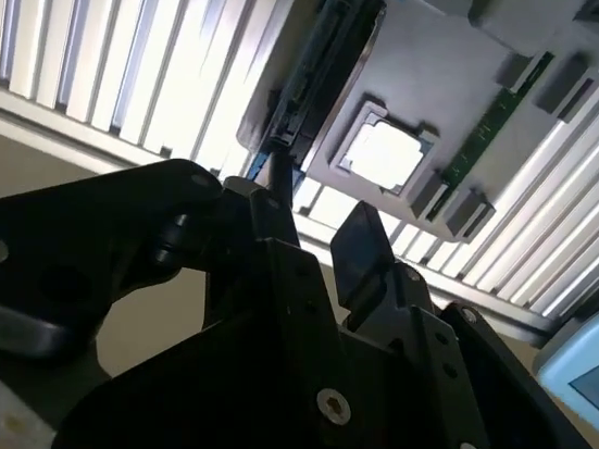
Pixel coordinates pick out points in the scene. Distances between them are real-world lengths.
[request] How distant is point x=345, y=361 from point x=325, y=191? No need to be exact. Don't use digits.
[reply] Two hundred eighty-one millimetres.
[request] Out of point x=345, y=361 and point x=325, y=191, which is closer in?
[reply] Point x=345, y=361.
[request] I'm trying to tell which is farther from the camera, point x=353, y=325 or point x=502, y=312.
[reply] Point x=502, y=312.
[request] What's the range from the camera to point x=115, y=76? No need to be exact. Don't use digits.
[reply] Three hundred eight millimetres.
